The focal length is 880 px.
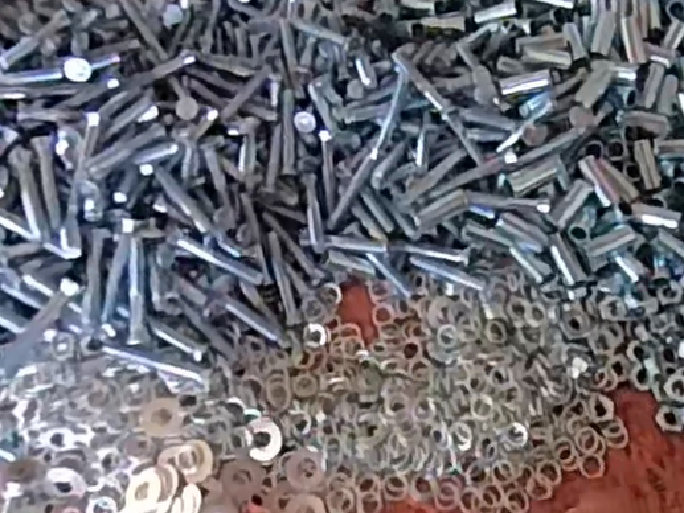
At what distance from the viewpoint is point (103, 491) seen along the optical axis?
50.6 centimetres

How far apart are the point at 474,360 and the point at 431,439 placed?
0.049 metres

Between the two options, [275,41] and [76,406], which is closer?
[76,406]

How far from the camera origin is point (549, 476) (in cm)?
49.8

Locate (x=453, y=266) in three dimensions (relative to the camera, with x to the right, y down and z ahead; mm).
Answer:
(69, 5, 537)

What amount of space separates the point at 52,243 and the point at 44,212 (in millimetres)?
19

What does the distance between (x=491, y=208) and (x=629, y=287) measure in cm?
9.8

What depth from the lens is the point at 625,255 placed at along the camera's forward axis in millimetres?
521

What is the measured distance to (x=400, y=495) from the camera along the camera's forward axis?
1.645ft

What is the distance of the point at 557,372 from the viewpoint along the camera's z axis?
1.675ft

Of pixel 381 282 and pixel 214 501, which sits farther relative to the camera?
pixel 381 282

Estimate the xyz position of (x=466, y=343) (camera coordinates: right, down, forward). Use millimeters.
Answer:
(75, 50, 521)

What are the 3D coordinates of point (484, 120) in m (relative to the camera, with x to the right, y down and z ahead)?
(0.090, -0.084, 0.536)

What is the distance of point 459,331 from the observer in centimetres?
52.7

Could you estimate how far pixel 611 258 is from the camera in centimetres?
52.4

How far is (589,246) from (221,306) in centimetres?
21.8

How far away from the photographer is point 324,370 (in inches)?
20.71

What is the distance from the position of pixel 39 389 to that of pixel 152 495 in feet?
0.267

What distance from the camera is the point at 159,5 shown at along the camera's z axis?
59.7cm

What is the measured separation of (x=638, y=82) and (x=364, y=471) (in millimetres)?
291
